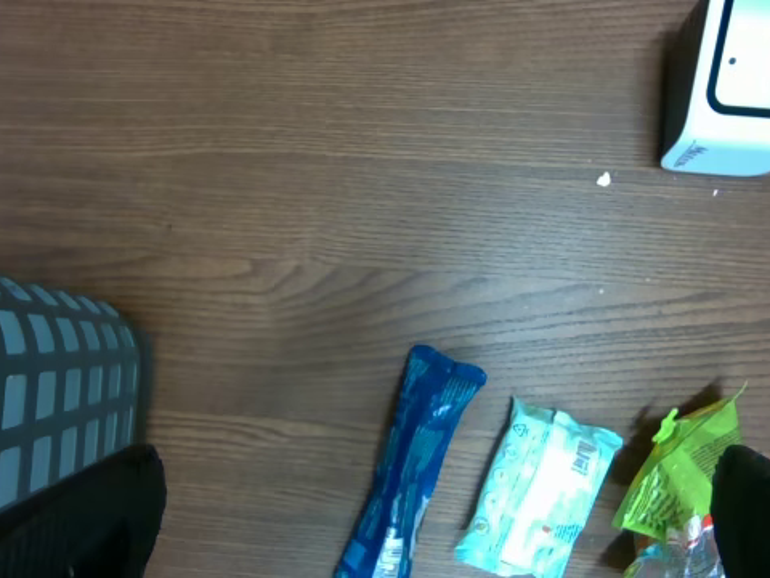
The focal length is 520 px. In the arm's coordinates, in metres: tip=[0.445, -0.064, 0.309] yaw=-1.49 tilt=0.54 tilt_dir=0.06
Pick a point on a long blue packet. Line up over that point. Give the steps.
Long blue packet: pixel (445, 382)
Going straight down, the gripper lands at: (423, 370)
Gap right in the picture ≈ 0.015 m
Gap up in the picture ≈ -0.008 m
Picture right, in the arm's axes = (cos(yaw), sin(yaw)) = (cos(-1.49), sin(-1.49)) = (0.081, -0.997)
Picture up, in the arm's axes = (-sin(yaw), cos(yaw)) = (0.997, 0.081)
Move = gap right * picture right + gap up * picture up = 0.015 * (0.081, -0.997) + (-0.008) * (0.997, 0.081) = (-0.007, -0.016) m
New position = tip + move = (0.445, -0.064) + (-0.007, -0.016) = (0.438, -0.080) m
Length of the move = sqrt((-0.007)^2 + (-0.016)^2) = 0.017 m
Lined up already (within 0.02 m)? 0.017 < 0.02, so yes
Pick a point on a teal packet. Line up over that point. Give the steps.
Teal packet: pixel (554, 455)
Going straight down, the gripper lands at: (423, 370)
Gap right in the picture ≈ 0.093 m
Gap up in the picture ≈ -0.060 m
Picture right, in the arm's axes = (cos(yaw), sin(yaw)) = (cos(-1.49), sin(-1.49)) = (0.081, -0.997)
Picture up, in the arm's axes = (-sin(yaw), cos(yaw)) = (0.997, 0.081)
Move = gap right * picture right + gap up * picture up = 0.093 * (0.081, -0.997) + (-0.060) * (0.997, 0.081) = (-0.052, -0.098) m
New position = tip + move = (0.445, -0.064) + (-0.052, -0.098) = (0.393, -0.162) m
Length of the move = sqrt((-0.052)^2 + (-0.098)^2) = 0.111 m
Lined up already (within 0.02 m)? 0.111 >= 0.02, so no
